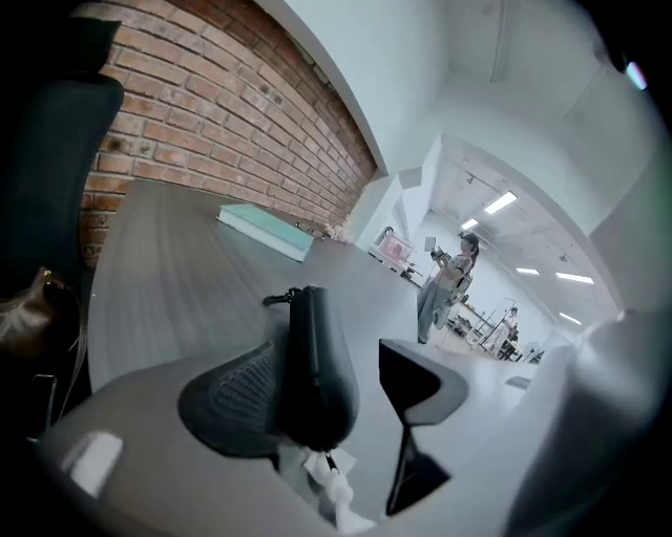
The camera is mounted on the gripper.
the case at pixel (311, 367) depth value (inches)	3.9
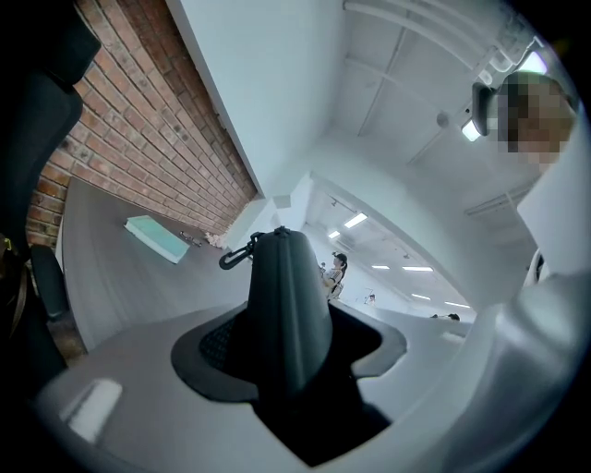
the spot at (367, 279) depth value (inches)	231.1
